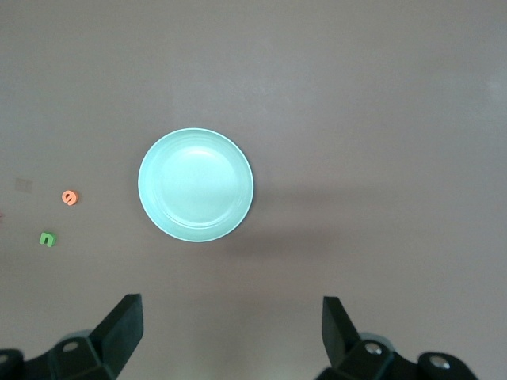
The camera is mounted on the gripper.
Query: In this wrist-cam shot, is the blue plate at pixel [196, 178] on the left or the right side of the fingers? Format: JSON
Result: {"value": "left"}
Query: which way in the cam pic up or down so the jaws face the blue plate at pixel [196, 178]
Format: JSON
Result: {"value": "up"}
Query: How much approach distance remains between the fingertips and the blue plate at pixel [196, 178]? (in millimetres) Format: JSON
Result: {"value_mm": 390}
